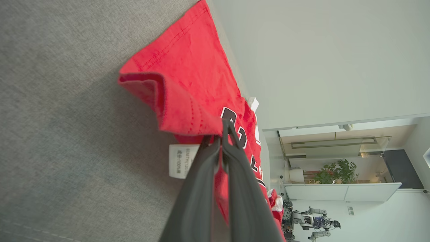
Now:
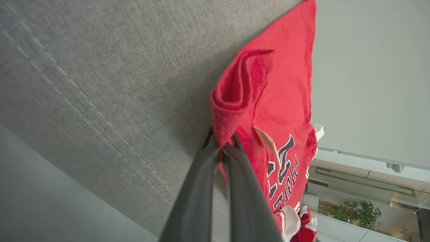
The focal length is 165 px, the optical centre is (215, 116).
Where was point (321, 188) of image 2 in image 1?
[301, 160]
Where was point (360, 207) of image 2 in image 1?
[338, 166]
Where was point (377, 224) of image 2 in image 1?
[355, 176]
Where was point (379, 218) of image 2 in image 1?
[356, 170]
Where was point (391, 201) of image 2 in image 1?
[361, 153]
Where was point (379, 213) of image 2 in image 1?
[354, 166]
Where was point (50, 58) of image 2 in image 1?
out of view
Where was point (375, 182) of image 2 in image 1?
[342, 140]
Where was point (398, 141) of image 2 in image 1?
[339, 105]
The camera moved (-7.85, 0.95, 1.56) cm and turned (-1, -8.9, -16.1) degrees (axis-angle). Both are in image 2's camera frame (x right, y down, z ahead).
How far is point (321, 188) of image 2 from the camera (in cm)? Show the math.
In image 1: (301, 160)
Lens distortion: small
With the camera's turn undone = (301, 160) rotated by (1, 8.9, 16.1) degrees = (318, 189)
Disparity in x = 318 − 321 = -3 px, too small to triangulate
Depth ≈ 377.4 cm
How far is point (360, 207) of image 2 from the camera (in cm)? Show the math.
In image 1: (338, 166)
Lens distortion: too large to triangulate
Depth ≈ 334.3 cm
